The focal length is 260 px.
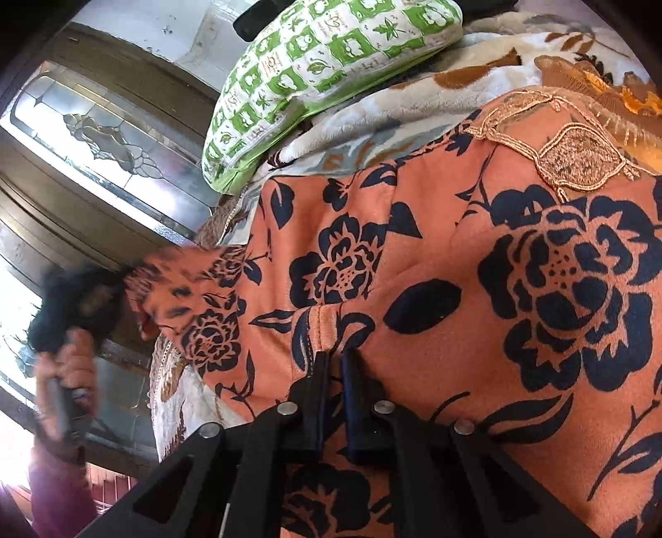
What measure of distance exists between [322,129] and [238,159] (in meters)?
0.183

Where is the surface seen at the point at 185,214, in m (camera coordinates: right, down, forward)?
(-0.507, -0.256, 0.727)

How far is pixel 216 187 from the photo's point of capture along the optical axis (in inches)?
15.13

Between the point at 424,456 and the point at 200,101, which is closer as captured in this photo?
the point at 424,456

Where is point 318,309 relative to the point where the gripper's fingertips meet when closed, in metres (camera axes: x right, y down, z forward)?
(-0.010, -0.026, 0.010)

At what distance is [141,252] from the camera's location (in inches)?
25.33

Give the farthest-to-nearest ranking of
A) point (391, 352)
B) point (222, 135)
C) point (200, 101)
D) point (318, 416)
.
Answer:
1. point (200, 101)
2. point (222, 135)
3. point (391, 352)
4. point (318, 416)

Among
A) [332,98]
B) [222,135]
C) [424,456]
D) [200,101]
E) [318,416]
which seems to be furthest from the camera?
[200,101]

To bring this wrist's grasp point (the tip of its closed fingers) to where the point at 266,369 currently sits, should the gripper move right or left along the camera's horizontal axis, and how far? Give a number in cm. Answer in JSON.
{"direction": "left", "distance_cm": 4.3}

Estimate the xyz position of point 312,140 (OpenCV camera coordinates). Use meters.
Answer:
(-0.023, -0.152, 0.224)

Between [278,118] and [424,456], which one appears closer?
[424,456]

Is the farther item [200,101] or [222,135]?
[200,101]

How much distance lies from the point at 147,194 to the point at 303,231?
0.805m

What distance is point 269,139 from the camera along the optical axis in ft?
0.969

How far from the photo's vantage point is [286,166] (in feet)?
0.943

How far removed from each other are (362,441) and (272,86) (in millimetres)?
327

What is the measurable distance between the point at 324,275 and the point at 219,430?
0.108 m

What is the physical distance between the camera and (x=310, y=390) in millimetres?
92

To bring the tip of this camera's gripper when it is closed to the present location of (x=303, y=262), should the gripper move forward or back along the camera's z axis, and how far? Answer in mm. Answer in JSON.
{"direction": "forward", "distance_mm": 32}

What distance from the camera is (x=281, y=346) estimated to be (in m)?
0.149

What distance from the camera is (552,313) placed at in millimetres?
66

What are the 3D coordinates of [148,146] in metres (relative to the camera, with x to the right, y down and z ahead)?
(-0.637, -0.490, 0.585)

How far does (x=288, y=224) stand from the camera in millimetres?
167

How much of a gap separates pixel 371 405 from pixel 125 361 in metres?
0.999

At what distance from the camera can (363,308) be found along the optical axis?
4.84 inches

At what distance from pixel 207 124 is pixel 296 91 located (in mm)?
731

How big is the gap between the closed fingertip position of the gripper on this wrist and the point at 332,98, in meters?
0.280
